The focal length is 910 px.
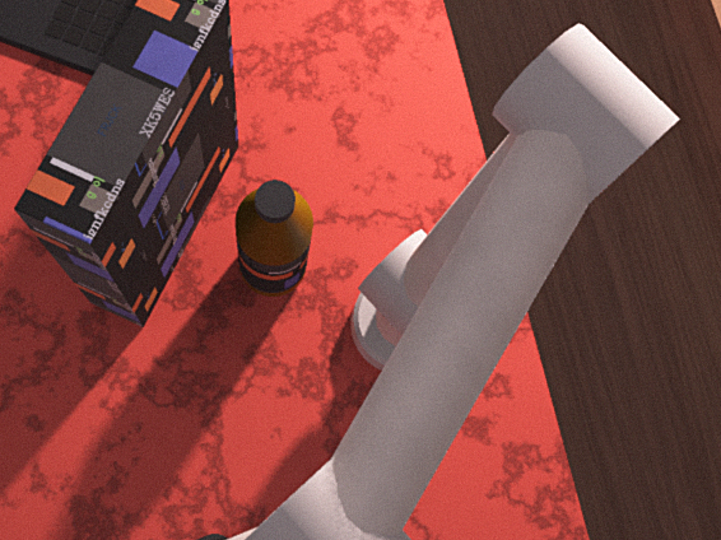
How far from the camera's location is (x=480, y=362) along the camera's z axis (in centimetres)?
49.6

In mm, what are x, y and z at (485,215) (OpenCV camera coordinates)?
(70, -30, 505)

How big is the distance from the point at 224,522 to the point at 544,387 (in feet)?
1.030

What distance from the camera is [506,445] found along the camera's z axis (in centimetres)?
82.8

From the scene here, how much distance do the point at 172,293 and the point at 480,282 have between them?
41.5 cm

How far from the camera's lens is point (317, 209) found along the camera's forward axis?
86.8 cm

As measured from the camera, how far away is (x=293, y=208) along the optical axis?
0.677m

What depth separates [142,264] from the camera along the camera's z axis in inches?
28.13

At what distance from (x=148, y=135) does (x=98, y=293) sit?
0.676ft

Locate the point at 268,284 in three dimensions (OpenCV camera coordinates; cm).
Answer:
(-8.1, 1.3, 79.8)

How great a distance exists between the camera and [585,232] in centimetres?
118.1

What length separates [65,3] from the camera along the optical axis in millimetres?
884

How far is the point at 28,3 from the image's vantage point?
880 millimetres

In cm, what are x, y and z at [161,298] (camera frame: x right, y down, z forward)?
(-18.3, 2.6, 83.0)

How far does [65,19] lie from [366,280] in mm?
422

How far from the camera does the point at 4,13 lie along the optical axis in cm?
87.5
